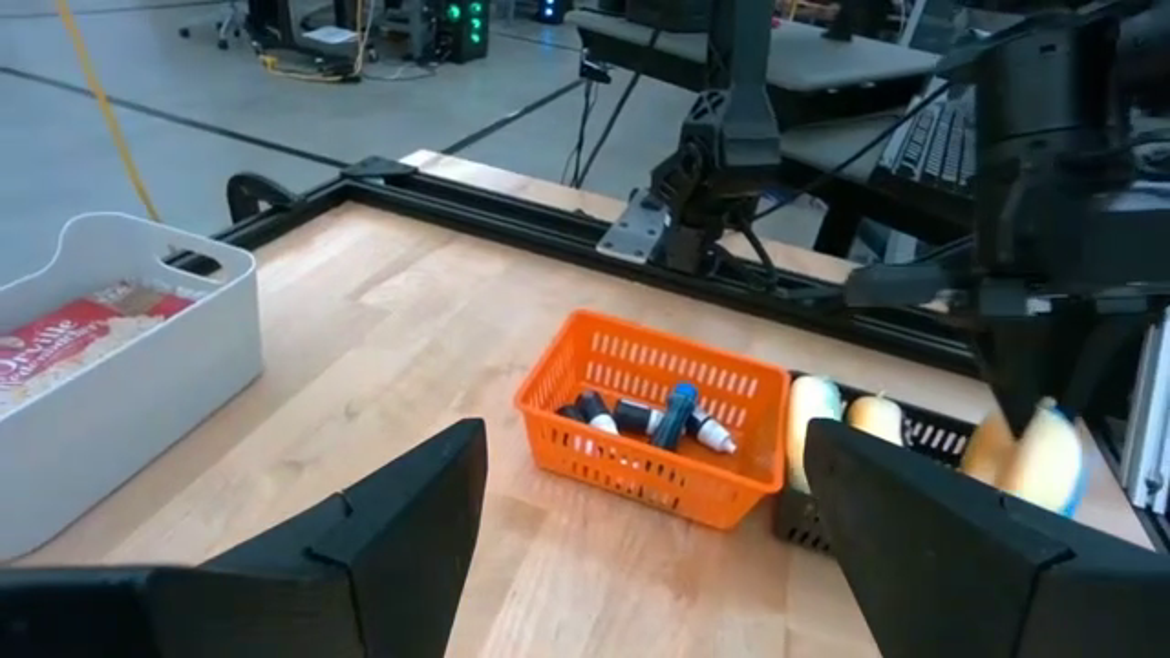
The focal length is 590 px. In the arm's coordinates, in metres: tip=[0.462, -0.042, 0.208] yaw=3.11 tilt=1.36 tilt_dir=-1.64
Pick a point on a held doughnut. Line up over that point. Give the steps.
Held doughnut: at (1035, 456)
Going straight down, the gripper lands: below the image
Offset right in the image ≈ 0.232 m
Offset up in the image ≈ 0.136 m
Image right, in the arm's axes = (cos(yaw), sin(yaw)) = (cos(3.11), sin(3.11)) = (-1.000, 0.032)
Image up, in the arm's axes = (-sin(yaw), cos(yaw)) = (-0.032, -1.000)
Move = offset right × image right + offset up × image up = 0.232 × (-1.000, 0.032) + 0.136 × (-0.032, -1.000) = (-0.236, -0.129) m
New position = tip + move = (0.462, -0.042) + (-0.236, -0.129) = (0.226, -0.171) m
Distance to move = √((-0.236)² + (-0.129)²) = 0.269 m
Lined up before the move (within 0.02 m)? 0.269 ≥ 0.02, so no
